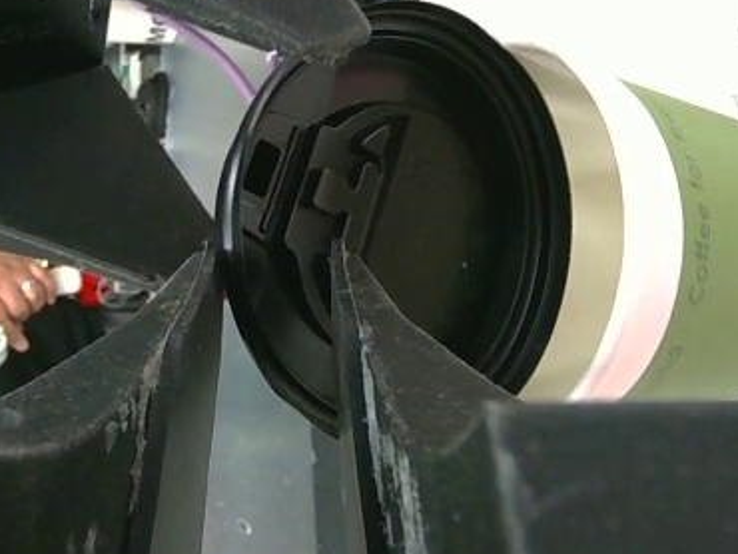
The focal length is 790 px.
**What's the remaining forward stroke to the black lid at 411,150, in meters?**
approximately 0.03 m

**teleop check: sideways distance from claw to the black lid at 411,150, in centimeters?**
right: 3 cm

